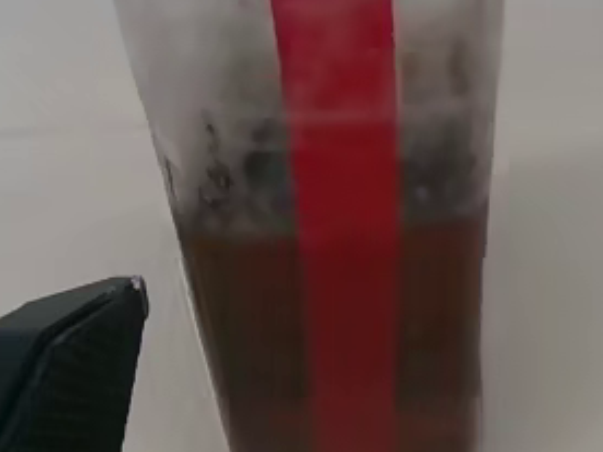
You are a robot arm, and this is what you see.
I need to know if the surface at <276, 265> is closer than 7 centimeters to the camera. (Y/N)
N

Depth of the surface at <442, 116> from the viewer? A rough figure will do.
The surface at <442, 116> appears at a camera distance of 11 centimeters.

From the camera's point of view, is the surface at <64, 402> or the surface at <228, 206> farther away?
Measured from the camera, the farther of the surface at <228, 206> and the surface at <64, 402> is the surface at <228, 206>.

Distance of the surface at <433, 44> from the lens? A rough figure will do.
The depth of the surface at <433, 44> is 10 centimeters.

